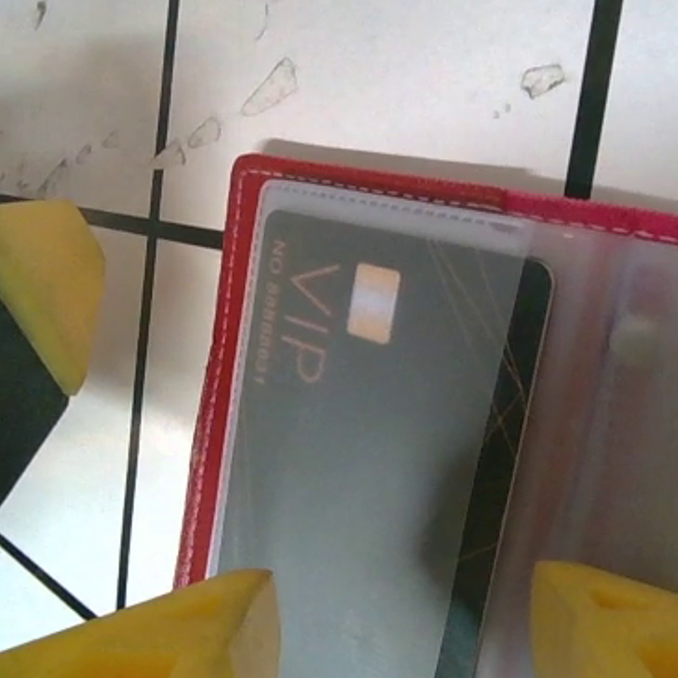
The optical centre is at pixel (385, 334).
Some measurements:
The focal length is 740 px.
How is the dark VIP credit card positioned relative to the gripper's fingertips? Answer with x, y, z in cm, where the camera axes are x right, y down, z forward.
(-0.1, -3.2, 1.7)
